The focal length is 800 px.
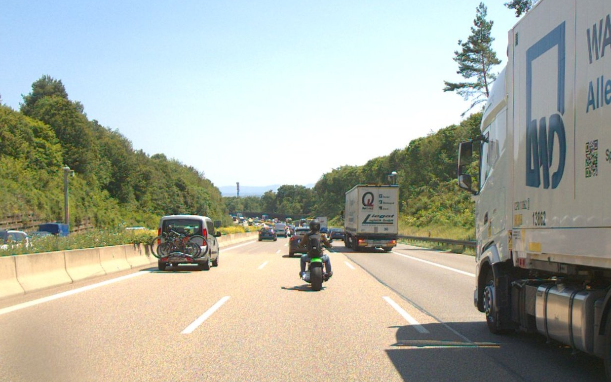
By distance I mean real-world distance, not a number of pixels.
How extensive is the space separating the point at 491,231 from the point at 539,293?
2.23m

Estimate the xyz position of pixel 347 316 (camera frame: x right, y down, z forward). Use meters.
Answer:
(0.71, 2.01, 13.33)

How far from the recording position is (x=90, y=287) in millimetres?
19343

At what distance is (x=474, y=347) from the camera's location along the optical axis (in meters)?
9.83

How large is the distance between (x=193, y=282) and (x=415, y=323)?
9.94 metres

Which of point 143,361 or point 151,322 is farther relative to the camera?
point 151,322

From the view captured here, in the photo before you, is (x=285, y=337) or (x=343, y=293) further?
(x=343, y=293)

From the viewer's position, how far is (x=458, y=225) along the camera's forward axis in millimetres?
74242

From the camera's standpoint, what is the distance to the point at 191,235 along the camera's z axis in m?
26.1

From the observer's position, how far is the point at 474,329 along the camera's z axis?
1172 cm

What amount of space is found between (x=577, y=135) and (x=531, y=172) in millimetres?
1622

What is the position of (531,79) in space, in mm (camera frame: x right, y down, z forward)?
(2702, -1273, 9524)

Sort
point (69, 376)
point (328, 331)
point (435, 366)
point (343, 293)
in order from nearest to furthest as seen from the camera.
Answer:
point (69, 376), point (435, 366), point (328, 331), point (343, 293)

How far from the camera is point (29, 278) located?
1792 cm

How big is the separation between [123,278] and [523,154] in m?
15.2

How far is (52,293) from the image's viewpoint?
57.9 feet

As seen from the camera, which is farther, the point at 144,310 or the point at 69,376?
the point at 144,310

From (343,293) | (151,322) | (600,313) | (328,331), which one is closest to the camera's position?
(600,313)

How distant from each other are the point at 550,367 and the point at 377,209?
131 ft

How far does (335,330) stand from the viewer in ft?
37.7

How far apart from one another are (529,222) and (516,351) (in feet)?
4.96

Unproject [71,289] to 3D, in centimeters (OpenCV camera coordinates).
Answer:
(-539, 216, 1841)

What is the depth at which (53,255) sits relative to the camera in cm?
1984
